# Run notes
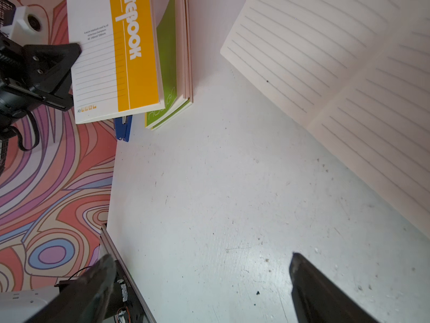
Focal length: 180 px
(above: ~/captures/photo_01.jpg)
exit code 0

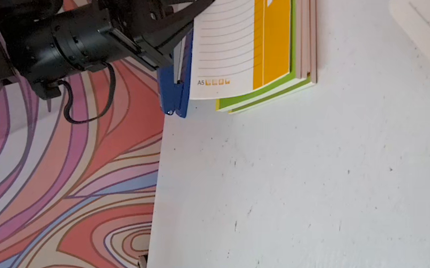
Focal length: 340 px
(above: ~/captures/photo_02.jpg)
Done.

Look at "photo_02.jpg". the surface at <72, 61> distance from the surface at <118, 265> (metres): 0.48
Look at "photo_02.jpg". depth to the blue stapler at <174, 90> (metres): 0.54
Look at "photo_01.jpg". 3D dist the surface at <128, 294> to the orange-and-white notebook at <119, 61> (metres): 0.46
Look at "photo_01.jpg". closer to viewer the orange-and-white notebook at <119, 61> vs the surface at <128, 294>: orange-and-white notebook at <119, 61>
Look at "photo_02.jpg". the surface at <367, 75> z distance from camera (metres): 0.21
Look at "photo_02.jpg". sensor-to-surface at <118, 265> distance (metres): 0.75
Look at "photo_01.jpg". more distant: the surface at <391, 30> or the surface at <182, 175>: surface at <182, 175>
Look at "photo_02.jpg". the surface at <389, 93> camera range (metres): 0.19
